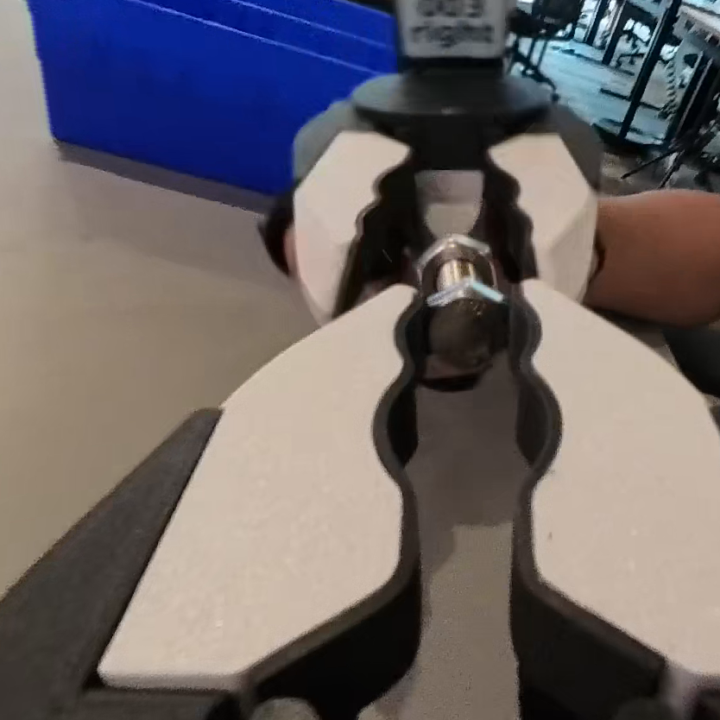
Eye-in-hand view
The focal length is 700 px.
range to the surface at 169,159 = 0.486 m
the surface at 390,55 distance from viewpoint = 0.590 m
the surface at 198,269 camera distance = 0.397 m
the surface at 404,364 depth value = 0.103 m
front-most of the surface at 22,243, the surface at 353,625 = the surface at 353,625
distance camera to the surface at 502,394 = 0.357 m
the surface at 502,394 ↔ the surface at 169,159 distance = 0.281 m
